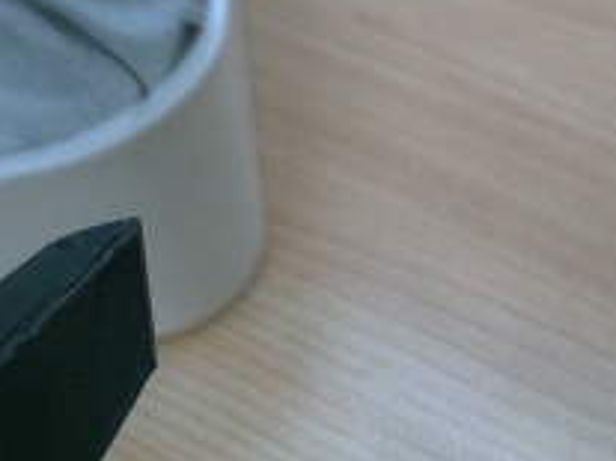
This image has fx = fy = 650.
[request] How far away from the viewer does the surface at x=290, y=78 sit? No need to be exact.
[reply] About 0.26m
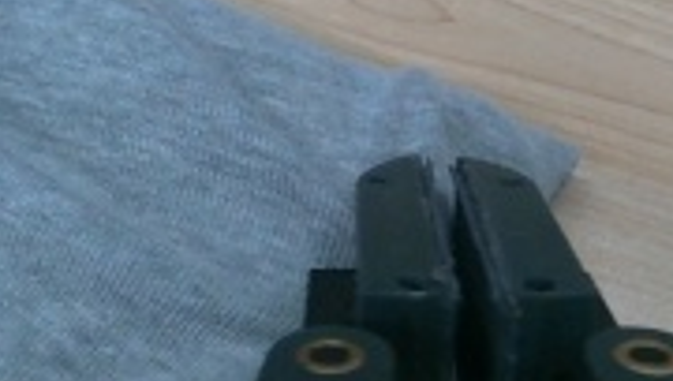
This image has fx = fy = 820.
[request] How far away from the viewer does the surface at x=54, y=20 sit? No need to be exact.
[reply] About 0.13m
